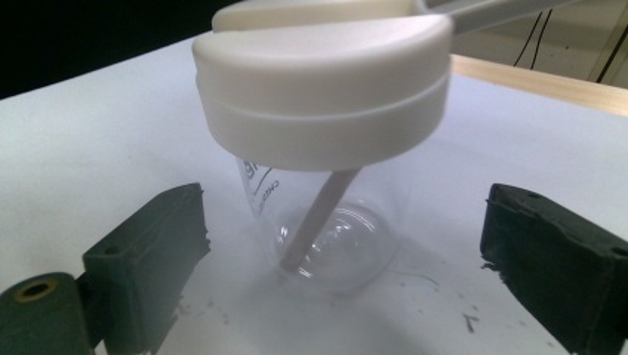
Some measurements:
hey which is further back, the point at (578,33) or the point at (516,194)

the point at (578,33)

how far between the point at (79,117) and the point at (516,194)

35.0 cm

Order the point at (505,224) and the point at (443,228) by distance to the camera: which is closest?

the point at (505,224)

